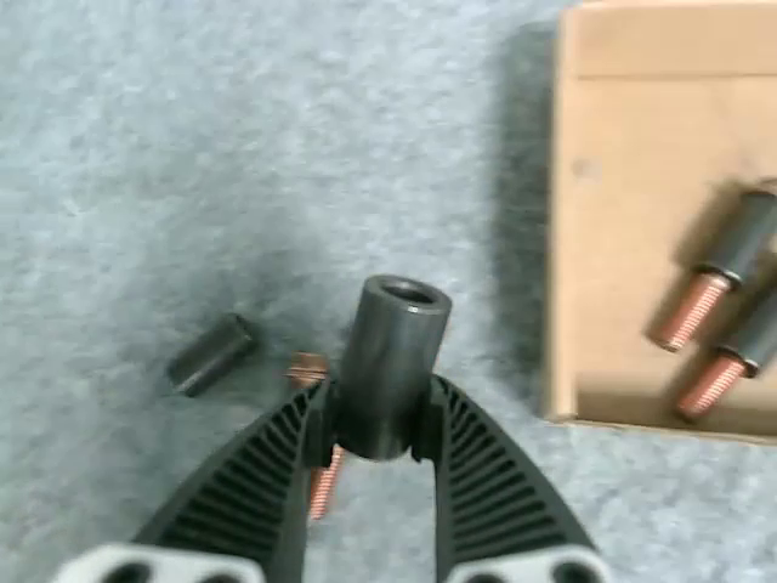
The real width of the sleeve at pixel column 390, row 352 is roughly 1.9 centimetres.
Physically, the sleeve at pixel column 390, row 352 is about 4.0 centimetres in length.
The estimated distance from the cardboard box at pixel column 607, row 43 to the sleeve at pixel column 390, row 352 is 18.0 centimetres.
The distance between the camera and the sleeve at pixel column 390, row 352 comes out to 10.9 centimetres.
